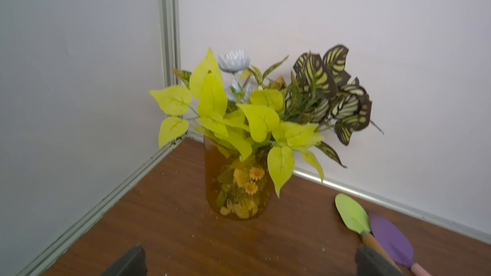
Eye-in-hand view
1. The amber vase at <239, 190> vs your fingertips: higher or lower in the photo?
The amber vase at <239, 190> is higher in the photo.
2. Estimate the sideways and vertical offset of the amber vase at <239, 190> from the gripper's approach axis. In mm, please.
It's 14 mm left and 178 mm down.
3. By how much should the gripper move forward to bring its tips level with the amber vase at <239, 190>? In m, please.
0.236 m more.
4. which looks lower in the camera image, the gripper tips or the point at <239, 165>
In the camera image, the gripper tips appear lower than the point at <239, 165>.
